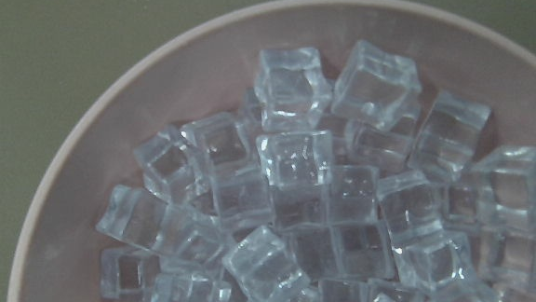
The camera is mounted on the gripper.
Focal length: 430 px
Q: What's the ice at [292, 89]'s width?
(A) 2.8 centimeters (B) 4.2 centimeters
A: (A) 2.8 centimeters
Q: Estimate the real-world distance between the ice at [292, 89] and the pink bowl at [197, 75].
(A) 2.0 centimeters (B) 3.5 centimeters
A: (B) 3.5 centimeters
